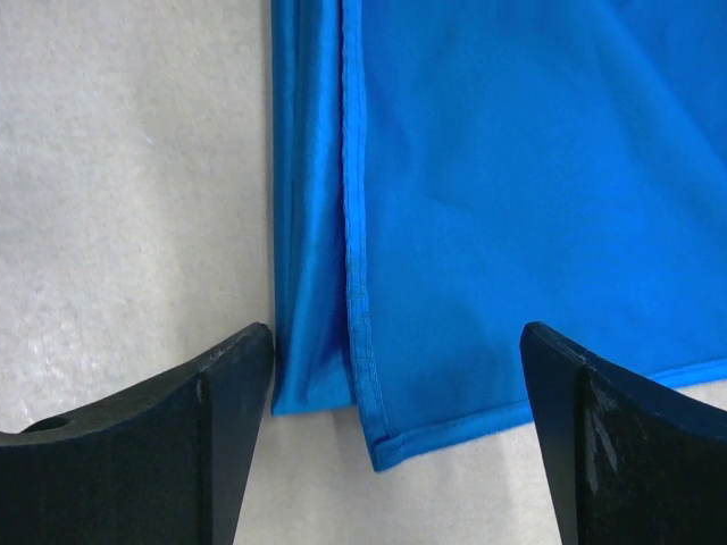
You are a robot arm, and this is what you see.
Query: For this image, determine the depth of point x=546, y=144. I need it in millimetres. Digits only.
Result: 169
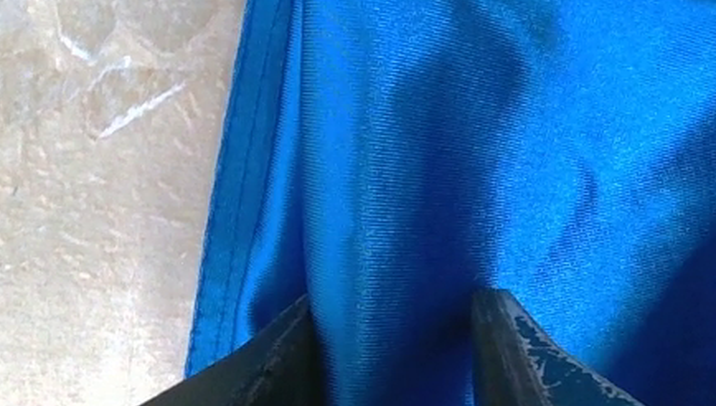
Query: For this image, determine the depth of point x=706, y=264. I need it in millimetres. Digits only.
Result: 148
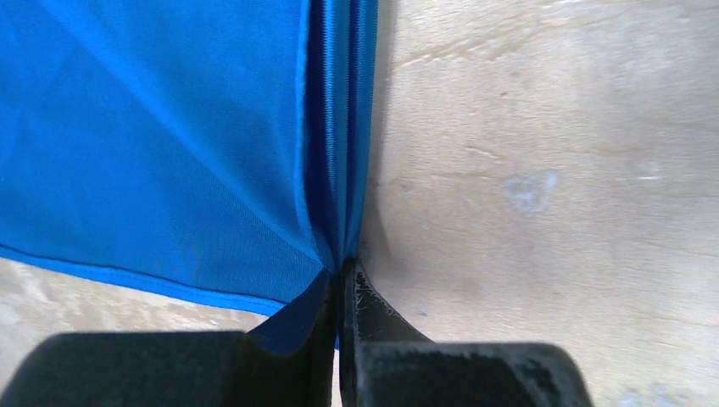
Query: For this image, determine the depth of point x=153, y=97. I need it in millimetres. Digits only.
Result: 134
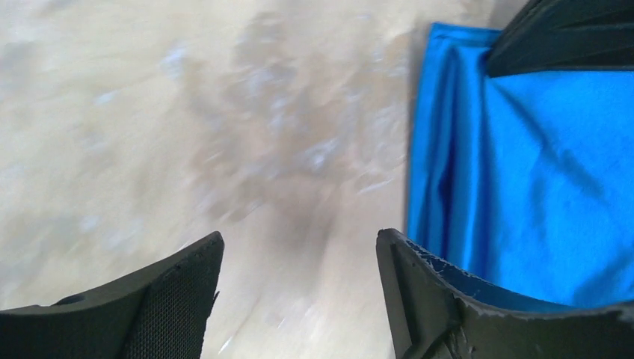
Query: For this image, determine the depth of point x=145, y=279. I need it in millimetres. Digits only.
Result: 89
